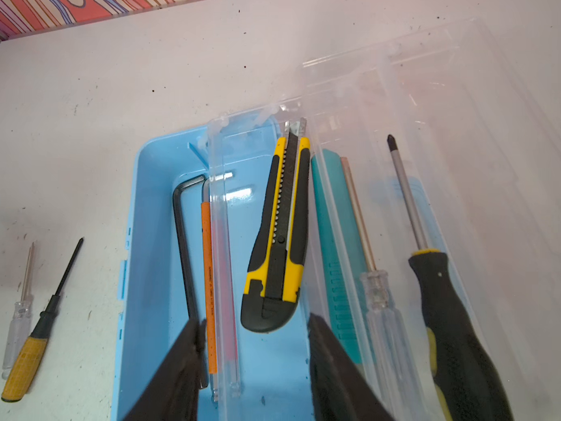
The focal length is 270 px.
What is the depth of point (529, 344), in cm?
21.0
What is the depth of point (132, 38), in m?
0.503
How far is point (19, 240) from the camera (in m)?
0.384
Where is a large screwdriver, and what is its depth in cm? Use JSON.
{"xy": [467, 381], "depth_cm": 11.4}
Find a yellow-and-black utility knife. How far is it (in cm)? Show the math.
Location: (275, 273)
Opposite edges: (264, 332), (302, 118)
Apparent size = sqrt((302 - 264)**2 + (332 - 118)**2) = 217 px
Real size ~ 16.2 cm
Depth = focal length * real size / apparent size = 270 * 16.2 / 217 = 20.2 cm
